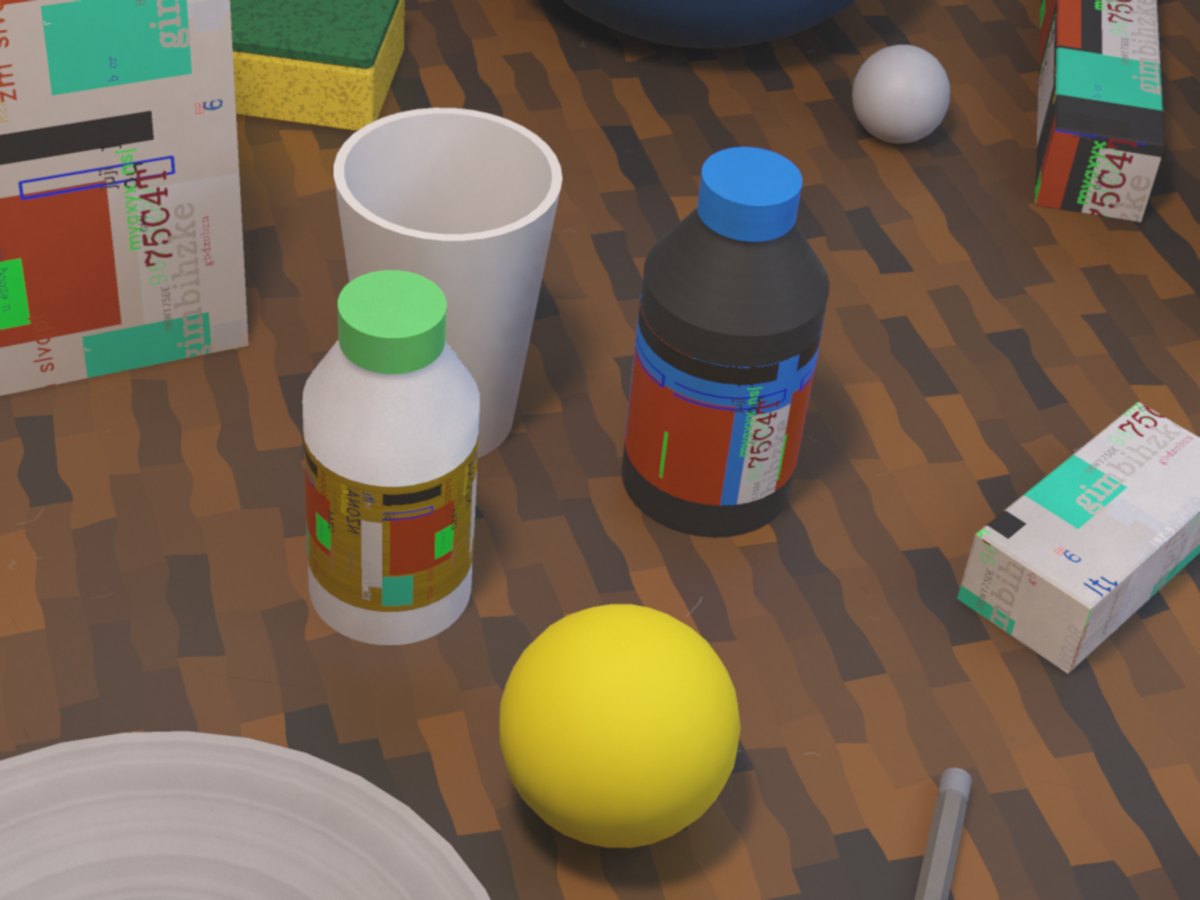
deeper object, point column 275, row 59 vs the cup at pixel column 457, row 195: point column 275, row 59
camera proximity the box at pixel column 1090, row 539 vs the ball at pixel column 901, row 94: box
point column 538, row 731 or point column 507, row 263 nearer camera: point column 538, row 731
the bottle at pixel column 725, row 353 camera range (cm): 61.8
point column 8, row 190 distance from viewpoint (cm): 64.3
